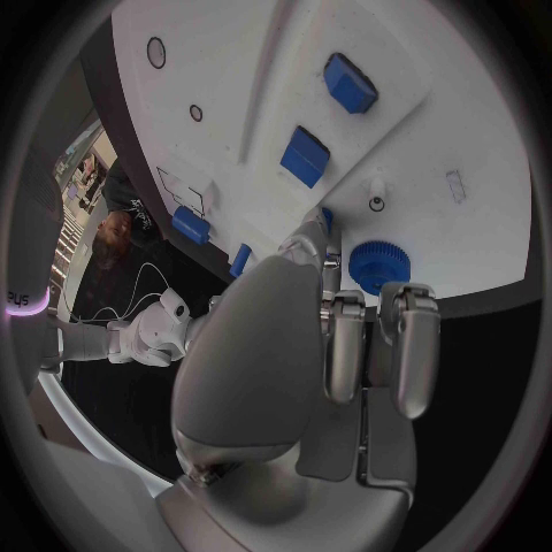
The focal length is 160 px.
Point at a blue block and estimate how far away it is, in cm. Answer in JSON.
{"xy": [305, 155], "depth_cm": 6.7}
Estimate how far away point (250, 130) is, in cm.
8.7
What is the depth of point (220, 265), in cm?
43.7
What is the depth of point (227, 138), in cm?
9.0
